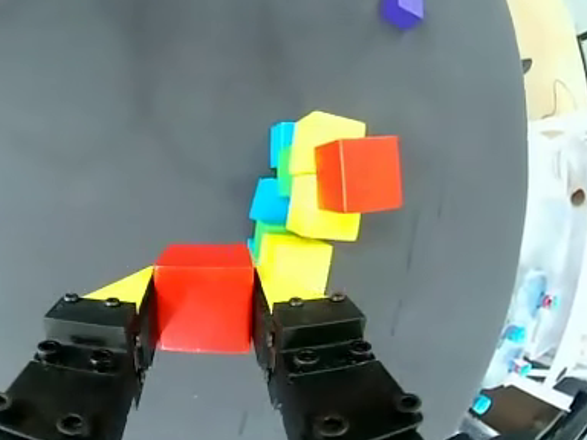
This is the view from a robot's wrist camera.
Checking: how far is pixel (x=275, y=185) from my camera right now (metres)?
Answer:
Pixel (x=275, y=185) sits about 0.210 metres away.
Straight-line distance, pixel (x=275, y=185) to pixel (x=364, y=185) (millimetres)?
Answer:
Best guess: 90 millimetres.
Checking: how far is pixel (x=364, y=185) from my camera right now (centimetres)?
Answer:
About 13.0 centimetres from the camera.
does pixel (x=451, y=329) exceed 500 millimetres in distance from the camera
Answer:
no
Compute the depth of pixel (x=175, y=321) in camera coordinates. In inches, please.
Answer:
It's 3.6 inches away.
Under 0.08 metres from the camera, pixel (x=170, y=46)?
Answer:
no
